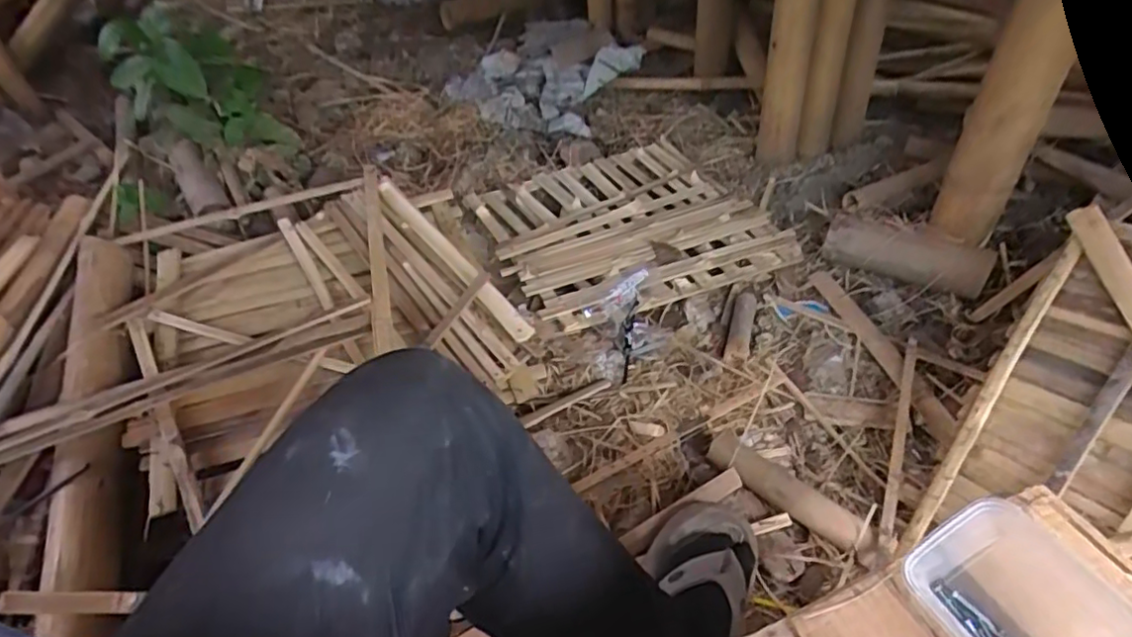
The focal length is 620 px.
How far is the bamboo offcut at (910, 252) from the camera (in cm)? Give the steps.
Opposite edges: (828, 232), (990, 274)
True size: about 29.3 cm
Apparent size = sqrt((990 - 828)^2 + (274 - 232)^2) = 167 px
Depth = focal length * true size / apparent size = 620 * 29.3 / 167 = 108.8 cm
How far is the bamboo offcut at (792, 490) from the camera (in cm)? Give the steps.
Opposite edges: (711, 442), (877, 553)
True size: about 26.1 cm
Apparent size = sqrt((877 - 711)^2 + (553 - 442)^2) = 200 px
Depth = focal length * true size / apparent size = 620 * 26.1 / 200 = 80.9 cm
